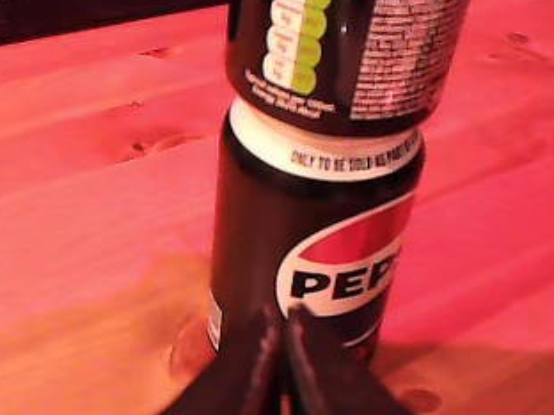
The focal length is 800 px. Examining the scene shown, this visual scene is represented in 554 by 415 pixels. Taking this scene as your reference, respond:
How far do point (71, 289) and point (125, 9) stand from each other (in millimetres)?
231

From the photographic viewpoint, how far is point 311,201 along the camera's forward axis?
0.752 feet

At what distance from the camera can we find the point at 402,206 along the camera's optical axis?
244mm

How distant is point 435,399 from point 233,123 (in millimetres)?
138

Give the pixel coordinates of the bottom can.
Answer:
(322,250)

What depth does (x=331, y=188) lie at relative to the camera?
22.7 centimetres

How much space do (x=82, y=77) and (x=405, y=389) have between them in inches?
10.08

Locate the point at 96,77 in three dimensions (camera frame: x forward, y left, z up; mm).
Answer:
(451, 103, 74)

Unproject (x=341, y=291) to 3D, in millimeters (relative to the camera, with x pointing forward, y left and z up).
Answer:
(254, -20, -26)

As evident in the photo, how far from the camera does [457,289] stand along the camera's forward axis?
0.350m

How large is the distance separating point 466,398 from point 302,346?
0.209 meters

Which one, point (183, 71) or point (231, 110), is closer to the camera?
point (231, 110)

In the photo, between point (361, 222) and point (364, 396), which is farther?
point (361, 222)

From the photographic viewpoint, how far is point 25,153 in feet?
1.282

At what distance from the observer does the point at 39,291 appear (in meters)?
0.324

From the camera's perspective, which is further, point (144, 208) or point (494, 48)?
point (494, 48)

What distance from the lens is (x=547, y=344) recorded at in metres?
0.332

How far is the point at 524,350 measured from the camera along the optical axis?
1.076 feet
